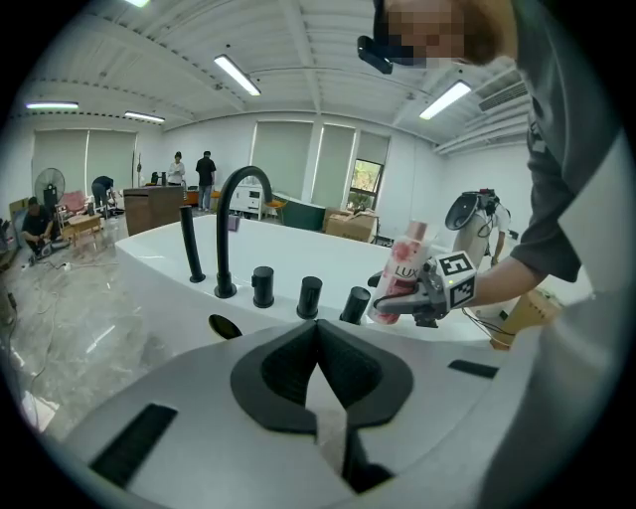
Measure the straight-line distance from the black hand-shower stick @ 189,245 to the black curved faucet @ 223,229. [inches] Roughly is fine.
4 in
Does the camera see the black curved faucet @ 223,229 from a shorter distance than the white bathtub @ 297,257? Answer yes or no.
Yes
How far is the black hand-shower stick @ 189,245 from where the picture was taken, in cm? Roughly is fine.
28 cm
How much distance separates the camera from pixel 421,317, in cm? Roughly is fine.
24 cm
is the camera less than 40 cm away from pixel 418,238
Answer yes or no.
Yes
